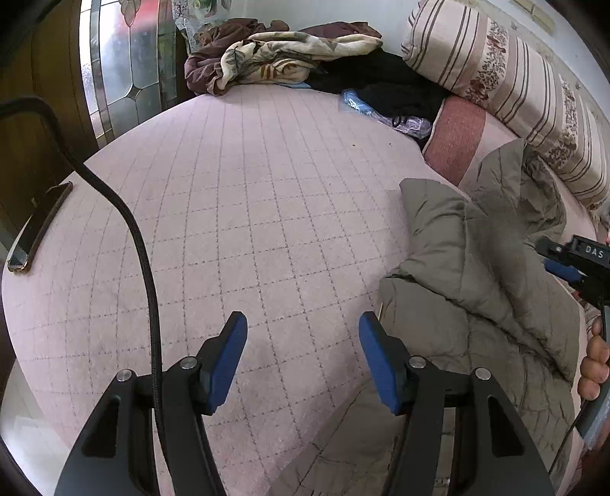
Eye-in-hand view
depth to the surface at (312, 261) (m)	0.23
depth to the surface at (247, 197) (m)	0.27
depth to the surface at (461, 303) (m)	0.20
